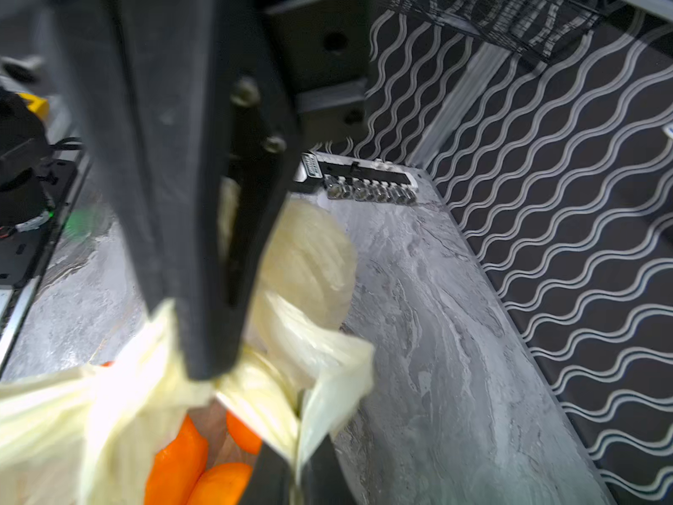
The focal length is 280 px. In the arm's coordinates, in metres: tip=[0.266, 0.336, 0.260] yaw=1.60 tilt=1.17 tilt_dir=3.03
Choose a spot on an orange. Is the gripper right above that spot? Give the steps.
Orange: pixel (222, 485)
Where the gripper would land: (300, 408)
Offset right in the image ≈ -0.001 m
Offset up in the image ≈ -0.016 m
Image right, in the arm's axes = (cos(yaw), sin(yaw)) = (cos(1.60), sin(1.60)) = (-0.029, 1.000)
Image up, in the arm's axes = (-sin(yaw), cos(yaw)) = (-1.000, -0.029)
Move = offset right * image right + offset up * image up = -0.001 * (-0.029, 1.000) + (-0.016) * (-1.000, -0.029) = (0.016, -0.001) m
New position = tip + move = (0.266, 0.336) + (0.016, -0.001) = (0.282, 0.335) m
Distance to move = sqrt(0.016^2 + (-0.001)^2) = 0.016 m
Lined up (within 0.02 m)? 0.016 < 0.02, so yes
